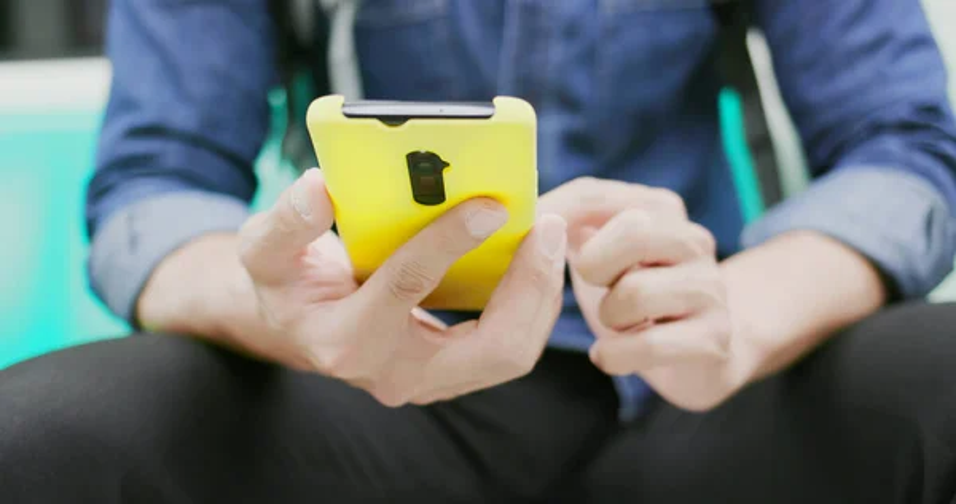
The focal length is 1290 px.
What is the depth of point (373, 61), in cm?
70.6
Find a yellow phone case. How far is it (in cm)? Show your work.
Pixel: (394, 203)
Opposite edges: (319, 163), (534, 209)
Apparent span = √((534 − 319)² + (209 − 163)²) = 220 px
Real span ≈ 8.0 cm
Depth = focal length × real span ÷ apparent span = 1290 × 8.0 ÷ 220 = 46.9 cm
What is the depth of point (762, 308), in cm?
59.7
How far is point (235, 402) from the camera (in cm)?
55.8
